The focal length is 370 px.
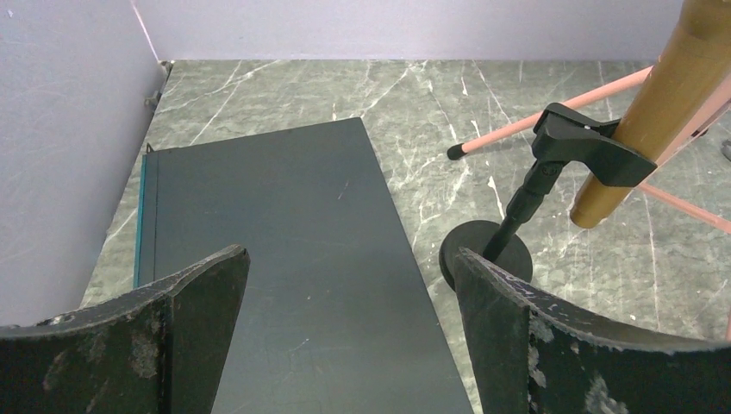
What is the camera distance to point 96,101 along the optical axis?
48.4cm

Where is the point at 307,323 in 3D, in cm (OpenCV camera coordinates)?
(-5.6, 11.1, 36.2)

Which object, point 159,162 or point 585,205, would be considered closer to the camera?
point 585,205

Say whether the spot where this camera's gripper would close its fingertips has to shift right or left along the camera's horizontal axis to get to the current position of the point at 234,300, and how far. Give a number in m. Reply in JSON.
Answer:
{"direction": "left", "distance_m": 0.041}

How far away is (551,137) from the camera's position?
26.1 cm

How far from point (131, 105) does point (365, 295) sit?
18.73 inches

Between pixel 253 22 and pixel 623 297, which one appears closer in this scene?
pixel 623 297

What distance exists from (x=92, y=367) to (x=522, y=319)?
8.6 cm

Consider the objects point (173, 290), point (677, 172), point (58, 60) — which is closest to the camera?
point (173, 290)

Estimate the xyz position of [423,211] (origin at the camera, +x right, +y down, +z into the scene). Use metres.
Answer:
(0.078, 0.003, 0.491)

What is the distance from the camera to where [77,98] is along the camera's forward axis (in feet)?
1.48

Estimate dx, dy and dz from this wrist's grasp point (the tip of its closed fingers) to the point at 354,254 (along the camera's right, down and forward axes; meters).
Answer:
(-0.005, 0.031, 0.256)

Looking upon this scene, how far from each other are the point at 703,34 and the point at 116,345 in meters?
0.28

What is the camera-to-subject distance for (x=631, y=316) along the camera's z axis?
0.42 meters

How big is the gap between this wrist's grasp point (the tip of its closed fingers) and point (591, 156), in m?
0.22

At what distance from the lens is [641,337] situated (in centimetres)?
6.2

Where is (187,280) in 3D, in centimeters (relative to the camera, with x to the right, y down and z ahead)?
(-4.8, 2.0, 10.1)

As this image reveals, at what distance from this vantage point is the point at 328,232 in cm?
41.9

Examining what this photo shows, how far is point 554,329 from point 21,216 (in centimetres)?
47.8

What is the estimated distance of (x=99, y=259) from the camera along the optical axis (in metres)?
0.44

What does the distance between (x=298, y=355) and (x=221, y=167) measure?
251mm

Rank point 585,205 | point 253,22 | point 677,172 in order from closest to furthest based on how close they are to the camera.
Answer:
point 585,205, point 677,172, point 253,22

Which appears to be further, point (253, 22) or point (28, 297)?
point (253, 22)

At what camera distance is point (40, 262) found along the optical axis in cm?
38.5

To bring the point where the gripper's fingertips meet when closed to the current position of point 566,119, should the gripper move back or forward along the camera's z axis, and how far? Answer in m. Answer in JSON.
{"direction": "forward", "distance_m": 0.123}

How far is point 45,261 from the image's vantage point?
391 mm
